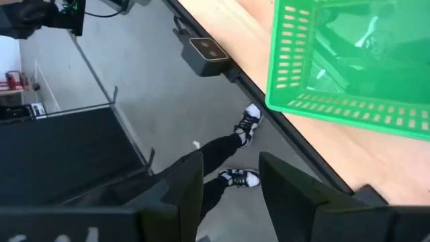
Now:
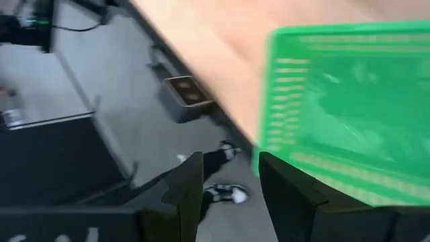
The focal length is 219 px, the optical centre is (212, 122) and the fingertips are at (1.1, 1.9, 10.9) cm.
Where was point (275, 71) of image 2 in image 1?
[282, 16]
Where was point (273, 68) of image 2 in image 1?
[280, 13]
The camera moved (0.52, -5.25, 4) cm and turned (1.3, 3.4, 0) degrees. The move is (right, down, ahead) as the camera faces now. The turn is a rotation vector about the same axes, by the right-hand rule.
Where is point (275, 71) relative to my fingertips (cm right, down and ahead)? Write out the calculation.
Match in image 1: (282, 16)
Lens distortion: small
With the camera's turn undone = (282, 16) rotated by (-1.3, -3.4, 0) degrees = (267, 24)
Shift in y = 24 - 71 = -47 px
Pixels from centre = 24 - 122 = -98 px
Depth = (focal length * move down - pixels from centre * move ahead) / shift = (219 * (-5.25) - (-98) * 4) / (-47) = (-1149.75 - (-392)) / (-47) = -757.75 / (-47) = 16.1 cm
Right of the camera = (x - centre x) * depth / focal length = (275 - 212) * 16.1 / 219 = 4.6 cm
Down from the camera = (y - centre y) * depth / focal length = (71 - 122) * 16.1 / 219 = -3.7 cm
Offset = (right, down, depth) - fingertips = (4.6, -3.7, 16.1) - (1.1, 1.9, 10.9) = (3.5, -5.6, 5.2) cm
If I closed now, would that point be between the fingertips? no
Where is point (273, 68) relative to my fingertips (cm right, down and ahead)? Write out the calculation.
Match in image 1: (280, 13)
Lens distortion: small
With the camera's turn undone = (280, 13) rotated by (-1.3, -3.4, 0) degrees = (265, 21)
Shift in y = 21 - 68 = -47 px
Pixels from centre = 21 - 122 = -101 px
Depth = (focal length * move down - pixels from centre * move ahead) / shift = (219 * (-5.25) - (-101) * 4) / (-47) = (-1149.75 - (-404)) / (-47) = -745.75 / (-47) = 15.9 cm
Right of the camera = (x - centre x) * depth / focal length = (273 - 212) * 15.9 / 219 = 4.4 cm
Down from the camera = (y - centre y) * depth / focal length = (68 - 122) * 15.9 / 219 = -3.9 cm
Offset = (right, down, depth) - fingertips = (4.4, -3.9, 15.9) - (1.1, 1.9, 10.9) = (3.3, -5.8, 5.0) cm
If I closed now, would that point be between the fingertips? no
